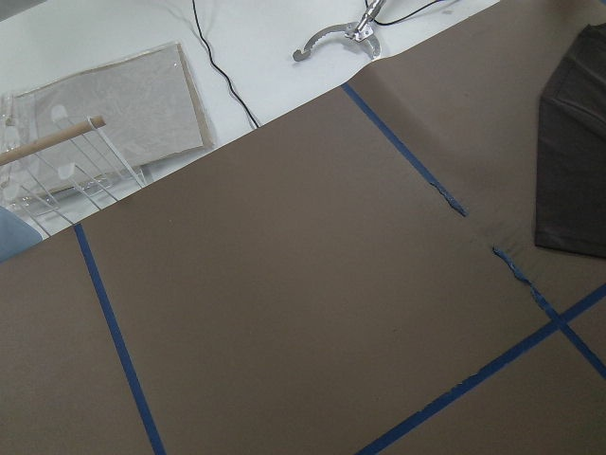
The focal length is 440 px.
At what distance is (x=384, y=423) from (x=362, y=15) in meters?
0.687

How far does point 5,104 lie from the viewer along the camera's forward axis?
815 mm

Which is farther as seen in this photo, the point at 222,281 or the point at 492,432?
the point at 222,281

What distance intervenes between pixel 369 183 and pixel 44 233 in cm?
49.0

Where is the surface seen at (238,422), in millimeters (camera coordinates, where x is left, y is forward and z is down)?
(64, 433, 189)

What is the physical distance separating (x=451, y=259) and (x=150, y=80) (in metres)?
0.626

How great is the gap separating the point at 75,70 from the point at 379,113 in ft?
2.034

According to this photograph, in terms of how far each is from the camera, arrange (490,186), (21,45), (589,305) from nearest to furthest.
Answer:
(589,305)
(490,186)
(21,45)

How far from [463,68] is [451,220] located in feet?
0.791

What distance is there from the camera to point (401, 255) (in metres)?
0.493

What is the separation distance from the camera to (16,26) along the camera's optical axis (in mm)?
935

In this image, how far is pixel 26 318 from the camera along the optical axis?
50.8 centimetres

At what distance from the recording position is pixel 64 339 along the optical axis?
19.33 inches

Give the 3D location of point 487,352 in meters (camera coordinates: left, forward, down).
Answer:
(-0.182, 0.436, 0.121)

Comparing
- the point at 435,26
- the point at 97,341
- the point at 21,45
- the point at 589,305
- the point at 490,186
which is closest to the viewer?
the point at 589,305

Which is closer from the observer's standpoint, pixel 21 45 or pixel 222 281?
pixel 222 281

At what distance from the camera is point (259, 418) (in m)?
0.432

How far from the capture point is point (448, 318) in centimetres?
45.6

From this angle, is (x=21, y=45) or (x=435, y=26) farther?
(x=21, y=45)

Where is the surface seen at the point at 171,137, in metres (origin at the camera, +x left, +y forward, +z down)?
(0.219, 0.734, -0.153)

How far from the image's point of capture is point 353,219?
520mm

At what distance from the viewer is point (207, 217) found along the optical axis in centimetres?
54.3

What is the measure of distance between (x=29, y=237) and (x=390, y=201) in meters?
0.465
